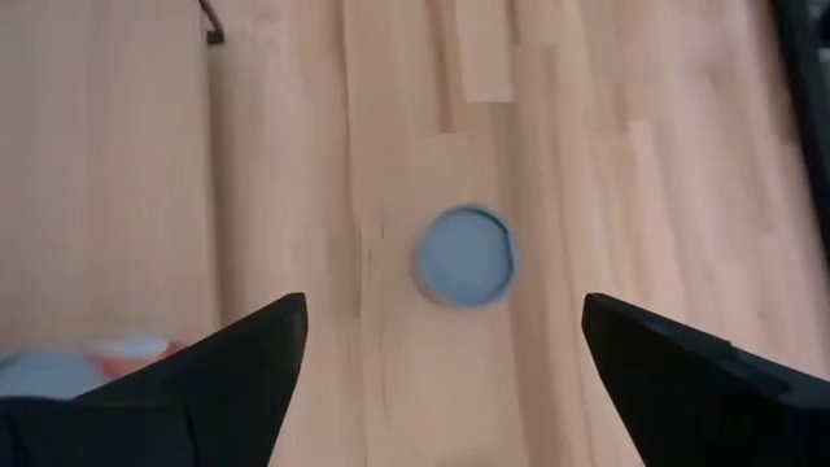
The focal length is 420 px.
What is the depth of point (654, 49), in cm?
36.8
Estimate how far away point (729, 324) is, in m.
0.335
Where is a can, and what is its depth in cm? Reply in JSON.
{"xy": [466, 254], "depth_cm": 31.9}
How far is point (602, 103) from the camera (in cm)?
35.3
